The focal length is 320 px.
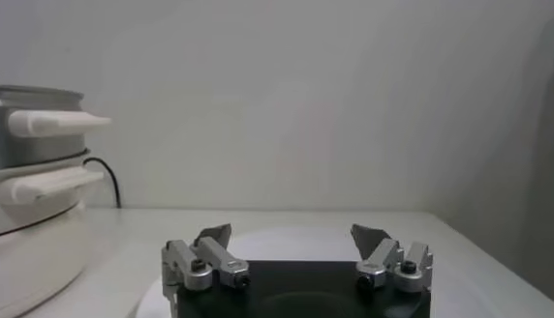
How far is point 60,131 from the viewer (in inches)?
11.68

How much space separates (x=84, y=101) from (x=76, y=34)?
0.130m

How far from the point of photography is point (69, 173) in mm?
328

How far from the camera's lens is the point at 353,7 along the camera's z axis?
0.590 m

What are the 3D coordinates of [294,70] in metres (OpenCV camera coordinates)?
(0.035, -0.173, 0.614)

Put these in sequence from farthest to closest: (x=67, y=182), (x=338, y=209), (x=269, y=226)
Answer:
(x=338, y=209)
(x=269, y=226)
(x=67, y=182)

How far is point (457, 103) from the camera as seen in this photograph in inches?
24.29

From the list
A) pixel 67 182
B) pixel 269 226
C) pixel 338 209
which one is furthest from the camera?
pixel 338 209

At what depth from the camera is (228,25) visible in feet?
1.980

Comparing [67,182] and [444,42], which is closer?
[67,182]

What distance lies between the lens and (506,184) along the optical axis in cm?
64.3

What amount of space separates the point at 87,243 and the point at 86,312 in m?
0.104

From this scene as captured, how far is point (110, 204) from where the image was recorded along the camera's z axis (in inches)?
26.39

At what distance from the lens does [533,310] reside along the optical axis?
0.333 metres

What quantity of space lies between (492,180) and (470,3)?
1.143 ft

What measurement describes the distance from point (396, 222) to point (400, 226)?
0.023m

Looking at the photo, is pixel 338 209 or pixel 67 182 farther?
pixel 338 209

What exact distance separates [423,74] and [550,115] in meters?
0.265

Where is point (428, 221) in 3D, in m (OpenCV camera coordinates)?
(0.289, 0.120, 0.602)

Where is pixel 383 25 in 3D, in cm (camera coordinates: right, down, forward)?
(20.1, -25.3, 59.5)

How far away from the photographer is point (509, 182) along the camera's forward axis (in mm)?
641

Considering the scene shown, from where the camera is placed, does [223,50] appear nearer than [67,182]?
No

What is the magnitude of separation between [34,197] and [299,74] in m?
0.468
